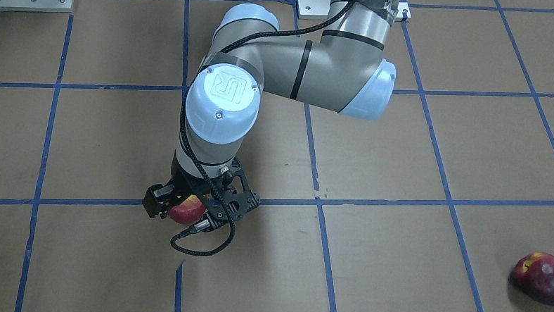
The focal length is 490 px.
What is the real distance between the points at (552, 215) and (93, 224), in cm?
80.5
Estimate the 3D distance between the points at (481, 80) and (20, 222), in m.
0.932
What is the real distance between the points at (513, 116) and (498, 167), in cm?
13.8
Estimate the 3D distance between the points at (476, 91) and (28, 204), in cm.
88.8
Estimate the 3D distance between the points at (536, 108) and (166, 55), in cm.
75.4
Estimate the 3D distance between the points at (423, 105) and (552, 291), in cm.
38.8
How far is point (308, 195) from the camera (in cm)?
87.2
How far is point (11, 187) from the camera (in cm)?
85.2
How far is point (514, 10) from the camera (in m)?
1.115
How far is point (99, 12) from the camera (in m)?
1.056
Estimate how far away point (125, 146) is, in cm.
90.5
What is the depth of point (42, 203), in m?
0.840
